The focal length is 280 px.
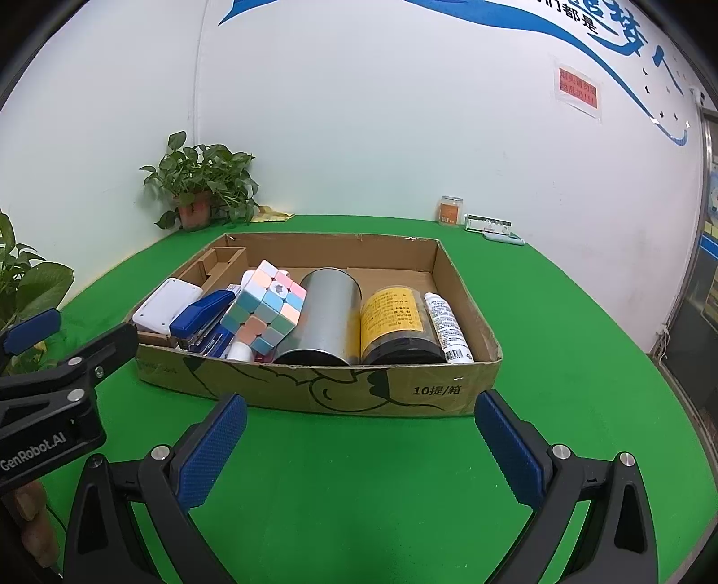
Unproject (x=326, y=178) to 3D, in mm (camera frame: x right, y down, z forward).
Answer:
(-132, -504, 954)

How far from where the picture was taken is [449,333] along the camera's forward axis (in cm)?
29.8

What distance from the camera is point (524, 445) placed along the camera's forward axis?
0.217 feet

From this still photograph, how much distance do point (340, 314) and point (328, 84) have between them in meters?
0.964

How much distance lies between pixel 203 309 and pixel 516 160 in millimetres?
1128

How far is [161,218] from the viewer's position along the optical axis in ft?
2.702

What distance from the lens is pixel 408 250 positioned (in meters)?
0.521

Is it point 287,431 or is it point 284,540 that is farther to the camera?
point 287,431

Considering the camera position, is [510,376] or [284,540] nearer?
[284,540]

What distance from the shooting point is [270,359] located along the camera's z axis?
249 mm

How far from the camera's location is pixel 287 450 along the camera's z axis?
229 mm

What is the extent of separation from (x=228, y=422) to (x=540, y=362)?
15.77 inches

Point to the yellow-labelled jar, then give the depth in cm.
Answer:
(395, 324), 25.3 cm

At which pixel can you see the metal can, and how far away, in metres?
(328,315), 0.273 metres

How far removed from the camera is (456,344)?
11.11 inches

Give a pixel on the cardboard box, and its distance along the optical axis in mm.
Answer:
[314, 395], 250 mm

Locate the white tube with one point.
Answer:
(447, 326)

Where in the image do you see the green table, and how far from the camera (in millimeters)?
[359, 494], 197 millimeters

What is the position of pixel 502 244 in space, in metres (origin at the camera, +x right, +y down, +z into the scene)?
(0.470, -0.221, 0.812)

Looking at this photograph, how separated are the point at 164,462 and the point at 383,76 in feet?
3.696

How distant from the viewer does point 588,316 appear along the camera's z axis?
451 mm

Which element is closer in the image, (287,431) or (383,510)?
(383,510)

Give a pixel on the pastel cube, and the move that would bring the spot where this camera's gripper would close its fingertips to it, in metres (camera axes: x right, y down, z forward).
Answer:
(265, 306), offset (-0.083, -0.041, 0.098)
